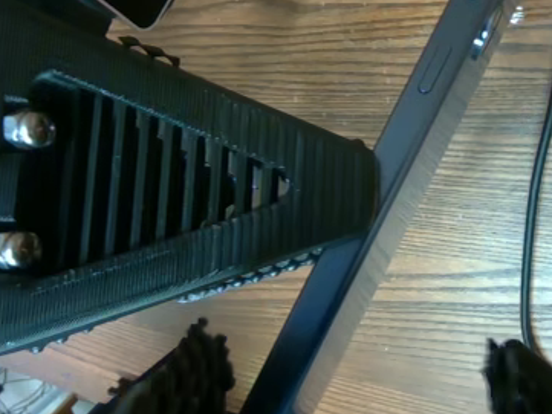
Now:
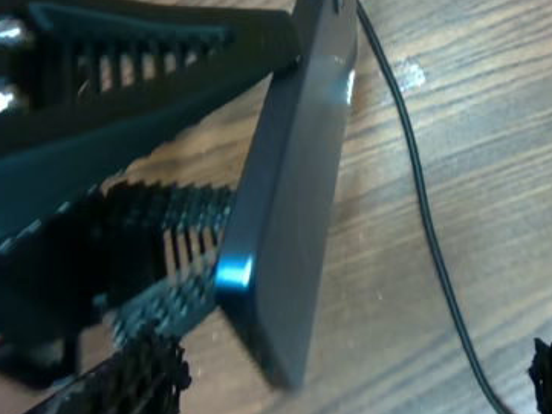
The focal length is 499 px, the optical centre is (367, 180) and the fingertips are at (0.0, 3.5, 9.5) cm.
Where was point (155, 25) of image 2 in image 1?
[199, 131]
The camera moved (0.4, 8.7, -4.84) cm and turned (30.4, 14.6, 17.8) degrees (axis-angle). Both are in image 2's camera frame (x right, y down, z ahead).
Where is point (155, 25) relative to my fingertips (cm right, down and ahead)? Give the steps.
In image 1: (199, 131)
Lens distortion: small
With the camera's turn undone = (199, 131) rotated by (-30.4, -14.6, -17.8) degrees = (42, 520)
Parallax in y = 520 - 25 = 495 px
Pixels from centre = 520 - 180 = 340 px
Depth = (focal length * move down - pixels from centre * move ahead) / parallax = (499 * 8.7 - 340 * (-4.84)) / 495 = (4341.3 - (-1645.6)) / 495 = 5986.9 / 495 = 12.1 cm
Right of the camera = (x - centre x) * depth / focal length = (155 - 367) * 12.1 / 499 = -5.1 cm
Down from the camera = (y - centre y) * depth / focal length = (25 - 180) * 12.1 / 499 = -3.8 cm
Offset = (right, down, depth) - fingertips = (-5.1, -3.8, 12.1) - (0.0, 3.5, 9.5) = (-5.1, -7.3, 2.6) cm
If I closed now, would that point be between the fingertips? no
